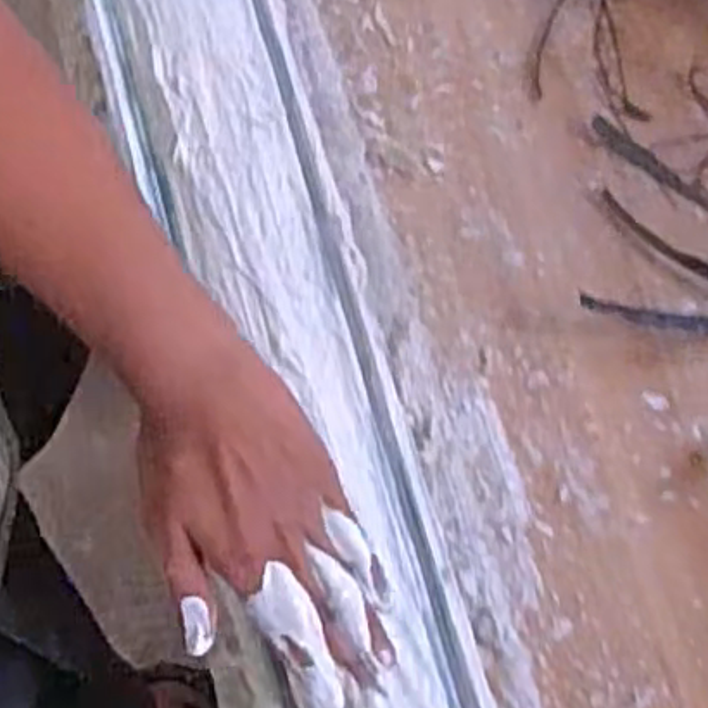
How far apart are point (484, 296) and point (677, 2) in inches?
9.57

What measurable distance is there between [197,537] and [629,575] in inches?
9.80

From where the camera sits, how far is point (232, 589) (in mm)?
514

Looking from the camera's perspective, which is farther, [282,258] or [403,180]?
[403,180]

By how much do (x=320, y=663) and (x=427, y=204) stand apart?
0.29 metres

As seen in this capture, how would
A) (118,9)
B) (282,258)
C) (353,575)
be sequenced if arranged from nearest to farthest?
(353,575) < (282,258) < (118,9)

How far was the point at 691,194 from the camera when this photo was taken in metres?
0.64

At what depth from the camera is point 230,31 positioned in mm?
624

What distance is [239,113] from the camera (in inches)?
23.79

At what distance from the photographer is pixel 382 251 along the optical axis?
0.65 meters

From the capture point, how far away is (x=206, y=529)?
19.90 inches

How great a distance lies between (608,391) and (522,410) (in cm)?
5.4

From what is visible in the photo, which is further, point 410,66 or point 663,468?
point 410,66

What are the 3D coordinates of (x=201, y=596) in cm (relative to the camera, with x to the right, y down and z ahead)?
(-7.3, 11.7, 51.2)

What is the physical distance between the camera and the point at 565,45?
0.66 metres

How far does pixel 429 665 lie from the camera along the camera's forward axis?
0.54 metres

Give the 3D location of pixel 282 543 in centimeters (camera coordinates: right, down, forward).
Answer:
(-3.4, 9.3, 51.7)

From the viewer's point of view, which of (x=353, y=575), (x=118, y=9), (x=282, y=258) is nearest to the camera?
(x=353, y=575)

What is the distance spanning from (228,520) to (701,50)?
1.409 feet

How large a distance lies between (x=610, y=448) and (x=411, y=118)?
24.5cm

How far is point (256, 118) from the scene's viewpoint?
1.983 ft

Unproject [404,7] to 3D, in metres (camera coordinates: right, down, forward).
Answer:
(0.034, -0.229, 0.675)
